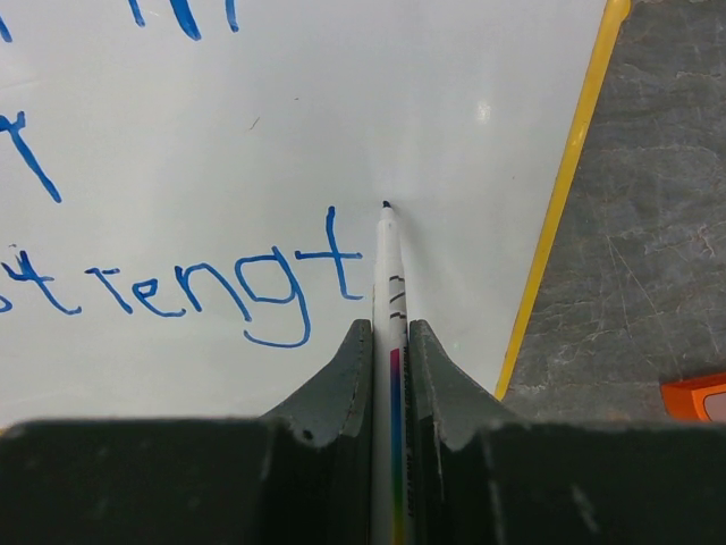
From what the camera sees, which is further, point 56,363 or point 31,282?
point 56,363

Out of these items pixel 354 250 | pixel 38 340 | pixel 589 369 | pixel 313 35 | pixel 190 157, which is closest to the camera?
pixel 313 35

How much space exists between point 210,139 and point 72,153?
0.046m

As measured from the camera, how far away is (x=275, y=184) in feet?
0.580

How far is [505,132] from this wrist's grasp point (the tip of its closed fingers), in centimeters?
7.7

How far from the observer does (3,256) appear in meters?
0.198

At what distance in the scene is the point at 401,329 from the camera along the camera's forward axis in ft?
0.434

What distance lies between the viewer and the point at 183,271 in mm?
203

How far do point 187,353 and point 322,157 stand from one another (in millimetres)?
123

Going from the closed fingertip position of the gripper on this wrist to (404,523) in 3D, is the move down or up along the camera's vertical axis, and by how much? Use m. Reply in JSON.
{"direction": "down", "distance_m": 0.029}

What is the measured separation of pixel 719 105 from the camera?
0.331 meters

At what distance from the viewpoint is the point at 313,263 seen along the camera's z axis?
201mm

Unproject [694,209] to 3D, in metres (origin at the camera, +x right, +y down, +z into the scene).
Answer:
(0.230, -0.044, 0.321)

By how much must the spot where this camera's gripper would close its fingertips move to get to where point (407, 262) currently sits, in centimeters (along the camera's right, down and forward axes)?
(0.9, -2.2, 5.2)

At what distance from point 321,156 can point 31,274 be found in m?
0.129

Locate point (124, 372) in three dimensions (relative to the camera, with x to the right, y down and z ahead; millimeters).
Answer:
(-115, 49, 246)

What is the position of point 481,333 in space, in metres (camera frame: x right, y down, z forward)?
(0.057, 0.029, 0.230)

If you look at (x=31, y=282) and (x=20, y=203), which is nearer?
(x=20, y=203)

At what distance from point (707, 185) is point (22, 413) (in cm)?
44.0

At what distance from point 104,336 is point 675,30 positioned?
16.34 inches

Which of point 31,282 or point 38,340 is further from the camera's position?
point 38,340

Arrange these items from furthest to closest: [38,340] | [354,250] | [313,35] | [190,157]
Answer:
1. [38,340]
2. [354,250]
3. [190,157]
4. [313,35]

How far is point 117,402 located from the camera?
25.6 centimetres

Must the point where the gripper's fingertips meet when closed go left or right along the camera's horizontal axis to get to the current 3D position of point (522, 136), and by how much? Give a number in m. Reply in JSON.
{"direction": "right", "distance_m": 0.045}

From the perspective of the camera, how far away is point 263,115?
160 mm

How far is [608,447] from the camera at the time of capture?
0.032 m

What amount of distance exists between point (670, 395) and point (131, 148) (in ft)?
1.066
